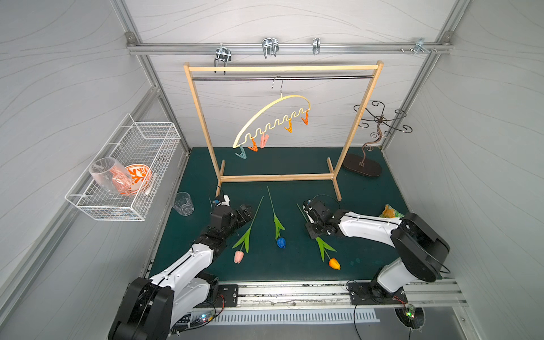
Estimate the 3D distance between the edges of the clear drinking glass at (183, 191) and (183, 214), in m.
0.110
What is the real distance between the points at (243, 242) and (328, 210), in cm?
38.8
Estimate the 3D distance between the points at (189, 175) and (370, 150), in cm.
95.8
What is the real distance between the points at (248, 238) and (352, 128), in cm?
63.0
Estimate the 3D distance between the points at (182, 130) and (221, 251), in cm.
78.9
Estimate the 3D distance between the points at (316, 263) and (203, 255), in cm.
46.4
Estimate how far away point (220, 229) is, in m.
0.667
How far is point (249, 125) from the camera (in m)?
0.679
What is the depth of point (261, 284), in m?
0.786
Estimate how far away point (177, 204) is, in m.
0.951
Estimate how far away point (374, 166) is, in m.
1.139
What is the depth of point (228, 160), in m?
1.165
